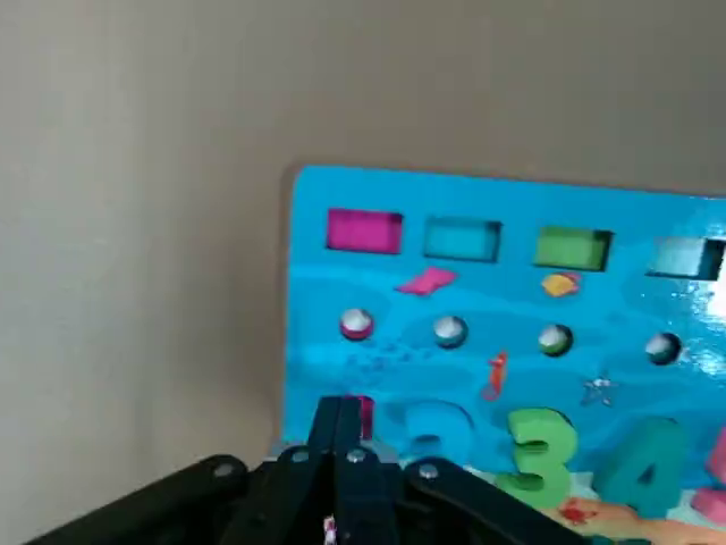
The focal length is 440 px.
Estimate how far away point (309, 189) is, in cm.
14.5
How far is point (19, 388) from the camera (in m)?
0.166
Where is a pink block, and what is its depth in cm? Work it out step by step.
Position in the image: (354, 229)
Endpoints: (328, 228), (400, 234)
Span in the image = √((400 − 328)² + (234 − 228)²) = 72 px
True span ≈ 2.5 cm
Distance from the camera = focal length × true span / span in the image = 440 × 2.5 / 72 = 15.3 cm
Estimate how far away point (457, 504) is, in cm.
9.0
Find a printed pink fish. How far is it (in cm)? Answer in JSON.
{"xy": [435, 278], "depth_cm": 15.2}
